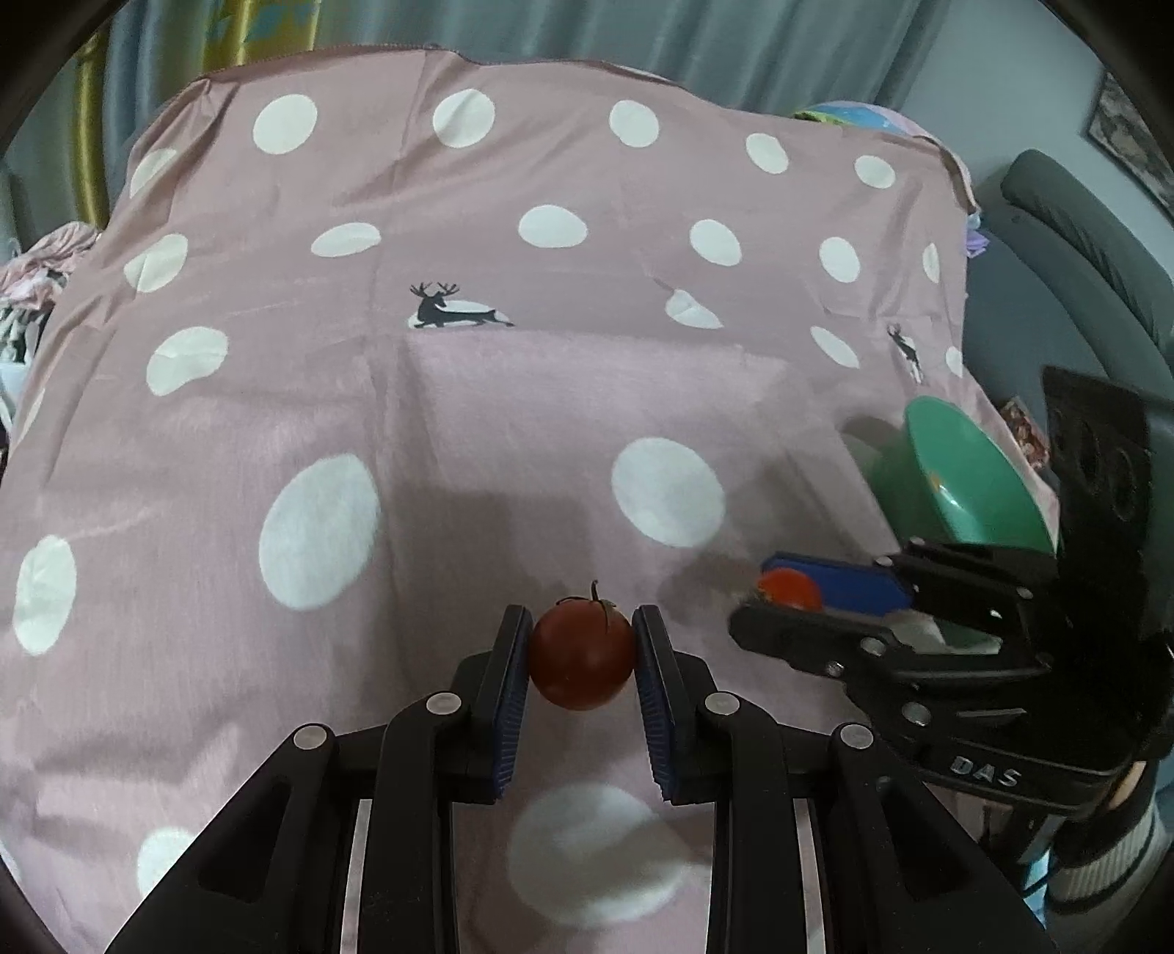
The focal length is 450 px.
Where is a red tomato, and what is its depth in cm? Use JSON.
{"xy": [580, 643], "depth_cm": 10.4}
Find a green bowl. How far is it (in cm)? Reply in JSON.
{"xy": [943, 481], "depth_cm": 31.2}
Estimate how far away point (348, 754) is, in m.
0.065
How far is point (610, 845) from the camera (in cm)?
13.5
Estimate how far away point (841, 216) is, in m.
0.468
